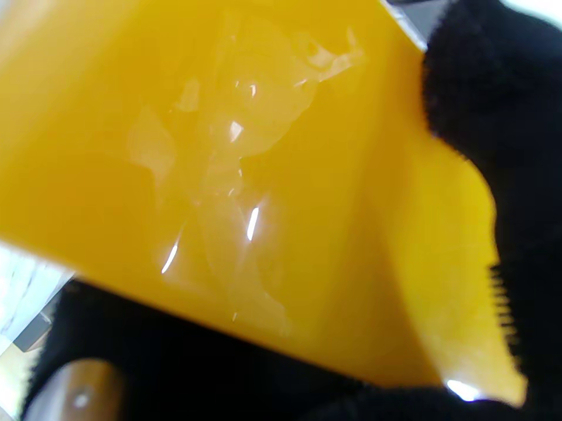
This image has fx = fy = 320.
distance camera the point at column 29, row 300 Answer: 46 cm.
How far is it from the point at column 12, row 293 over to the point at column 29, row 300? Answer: 12 cm.
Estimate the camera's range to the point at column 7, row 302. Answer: 38 cm.
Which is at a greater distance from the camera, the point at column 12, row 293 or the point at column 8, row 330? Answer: The point at column 8, row 330.
